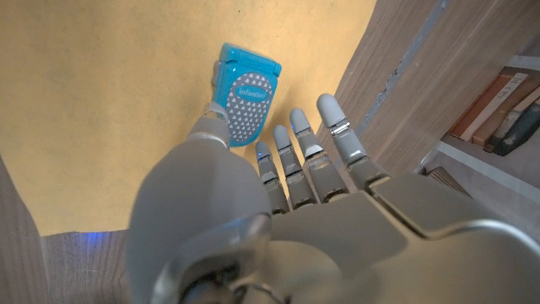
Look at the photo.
[INFO] the point at (143, 78) depth: 154 mm
[INFO] the point at (224, 74) depth: 151 mm
[INFO] the point at (111, 116) depth: 160 mm
[INFO] the point at (248, 95) depth: 163 mm
[INFO] the point at (441, 59) depth: 275 mm
